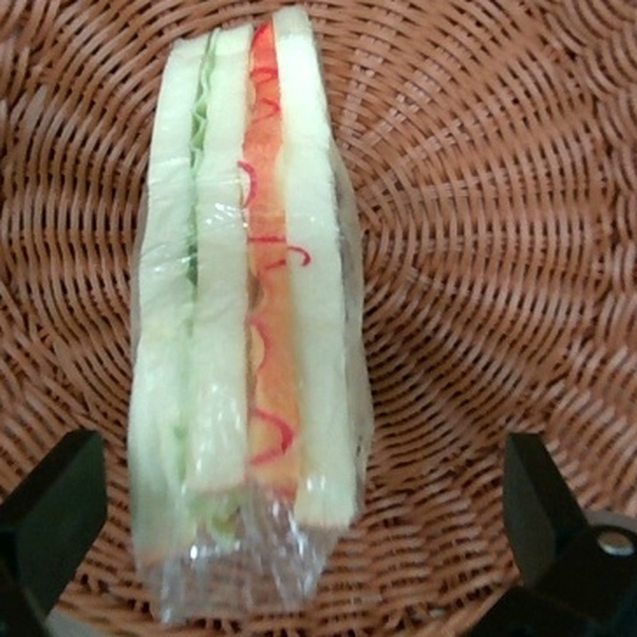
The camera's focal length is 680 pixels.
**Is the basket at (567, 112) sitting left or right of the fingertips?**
Hmm, right.

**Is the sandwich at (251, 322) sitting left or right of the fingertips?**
Hmm, left.

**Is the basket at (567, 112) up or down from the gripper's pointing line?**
Go up.

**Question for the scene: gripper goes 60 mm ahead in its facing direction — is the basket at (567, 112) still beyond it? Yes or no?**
Yes

